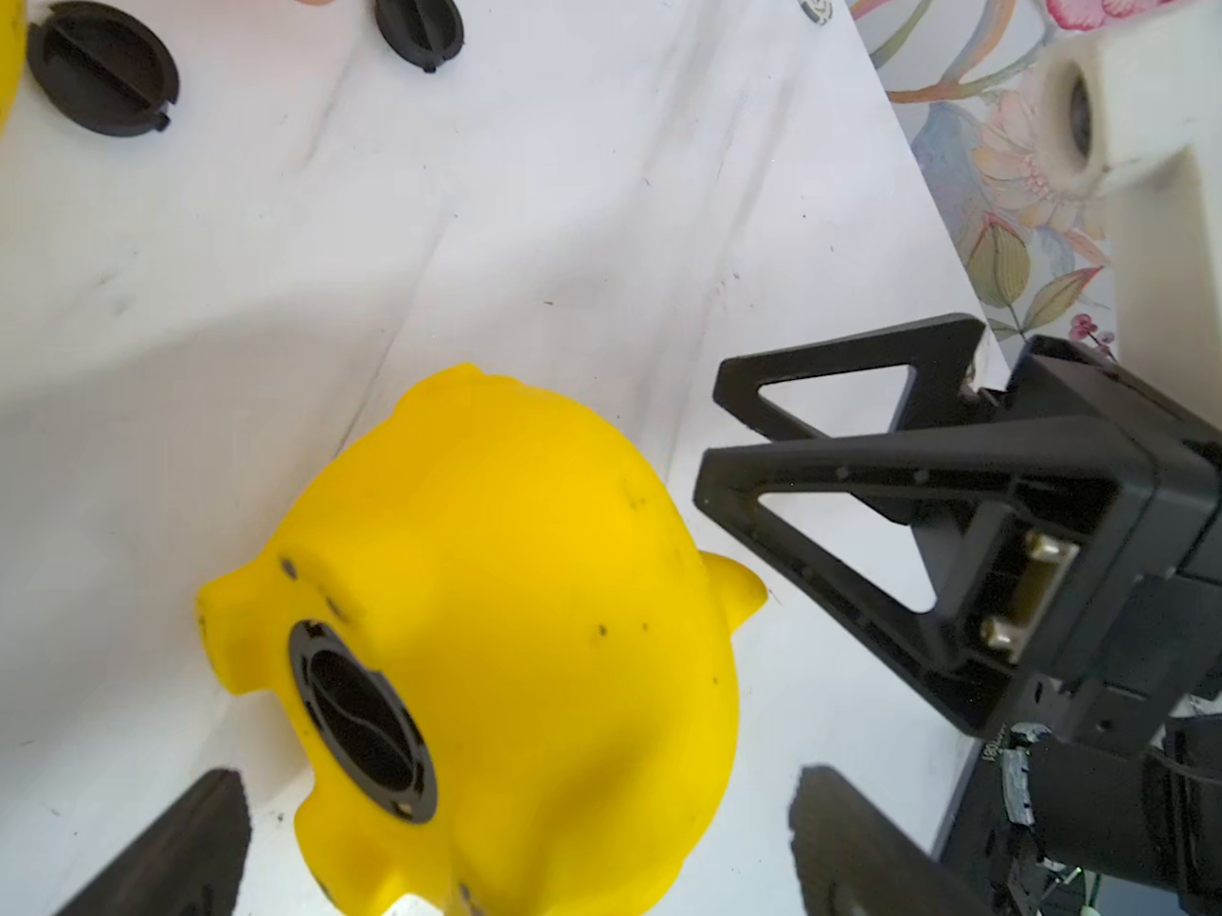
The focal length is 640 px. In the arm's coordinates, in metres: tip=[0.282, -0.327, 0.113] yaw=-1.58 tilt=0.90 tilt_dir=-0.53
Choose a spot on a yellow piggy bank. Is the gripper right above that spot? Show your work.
Yellow piggy bank: pixel (484, 616)
Where the gripper would land: (470, 785)
Offset right in the image ≈ -0.001 m
Offset up in the image ≈ 0.026 m
Image right, in the arm's axes = (cos(yaw), sin(yaw)) = (cos(-1.58), sin(-1.58)) = (-0.009, -1.000)
Image up, in the arm's axes = (-sin(yaw), cos(yaw)) = (1.000, -0.009)
Move = offset right · image right + offset up · image up = -0.001 · (-0.009, -1.000) + 0.026 · (1.000, -0.009) = (0.026, 0.001) m
Goal = tip + move = (0.282, -0.327) + (0.026, 0.001) = (0.308, -0.326) m
Distance to move = √(0.026² + 0.001²) = 0.026 m
Lined up (within 0.02 m)? 0.026 ≥ 0.02, so no
